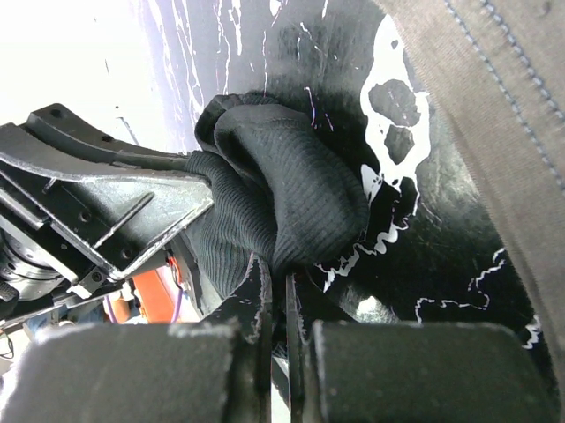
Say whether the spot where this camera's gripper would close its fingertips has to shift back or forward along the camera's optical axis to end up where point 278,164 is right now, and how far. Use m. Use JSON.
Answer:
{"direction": "back", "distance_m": 0.033}

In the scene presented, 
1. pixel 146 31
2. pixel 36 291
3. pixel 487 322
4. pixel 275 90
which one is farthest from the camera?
pixel 146 31

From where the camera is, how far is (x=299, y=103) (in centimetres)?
12.4

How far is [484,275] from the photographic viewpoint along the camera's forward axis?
0.267ft

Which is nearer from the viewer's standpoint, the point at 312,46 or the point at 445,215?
the point at 445,215

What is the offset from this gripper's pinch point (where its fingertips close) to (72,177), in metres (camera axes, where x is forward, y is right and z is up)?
(0.017, -0.102, 0.038)

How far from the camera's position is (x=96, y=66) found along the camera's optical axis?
1.769 ft

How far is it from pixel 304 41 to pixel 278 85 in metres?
0.023

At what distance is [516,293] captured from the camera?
76mm

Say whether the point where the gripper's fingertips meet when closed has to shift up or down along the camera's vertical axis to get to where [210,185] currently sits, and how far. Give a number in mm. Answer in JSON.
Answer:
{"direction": "up", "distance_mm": 33}

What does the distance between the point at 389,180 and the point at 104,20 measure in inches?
17.80

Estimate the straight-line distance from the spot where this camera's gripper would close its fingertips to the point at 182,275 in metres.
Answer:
0.301

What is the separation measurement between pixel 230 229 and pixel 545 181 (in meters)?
0.110

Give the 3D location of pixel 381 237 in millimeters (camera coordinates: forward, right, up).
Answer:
(108, 30, -7)

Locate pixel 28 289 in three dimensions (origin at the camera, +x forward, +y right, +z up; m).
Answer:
(0.241, -0.181, -0.052)

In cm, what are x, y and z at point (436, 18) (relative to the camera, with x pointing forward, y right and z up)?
(6.9, 3.0, 4.0)

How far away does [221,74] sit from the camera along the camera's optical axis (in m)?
0.174

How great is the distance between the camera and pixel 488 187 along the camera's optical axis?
0.072 metres

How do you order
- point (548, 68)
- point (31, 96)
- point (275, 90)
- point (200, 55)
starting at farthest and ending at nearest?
point (31, 96) > point (200, 55) > point (275, 90) > point (548, 68)

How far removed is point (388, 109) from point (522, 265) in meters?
0.049

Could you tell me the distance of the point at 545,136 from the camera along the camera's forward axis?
0.196 ft

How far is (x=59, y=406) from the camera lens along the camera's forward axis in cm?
3.0

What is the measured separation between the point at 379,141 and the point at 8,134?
185mm

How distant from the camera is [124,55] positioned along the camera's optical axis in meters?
0.367

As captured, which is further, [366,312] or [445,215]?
[366,312]

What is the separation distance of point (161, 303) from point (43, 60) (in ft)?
1.443

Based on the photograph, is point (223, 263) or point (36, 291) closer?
point (223, 263)
